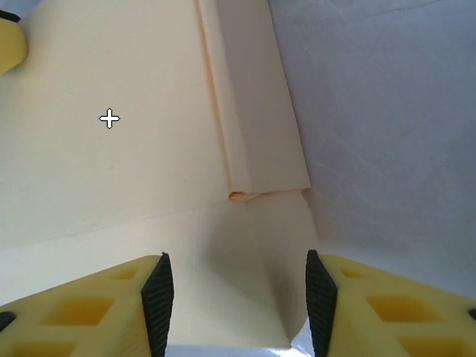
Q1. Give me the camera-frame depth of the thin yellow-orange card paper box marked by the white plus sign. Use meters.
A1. 0.12 m

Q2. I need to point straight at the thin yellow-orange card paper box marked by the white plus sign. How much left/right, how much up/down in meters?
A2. left 0.04 m / up 0.02 m

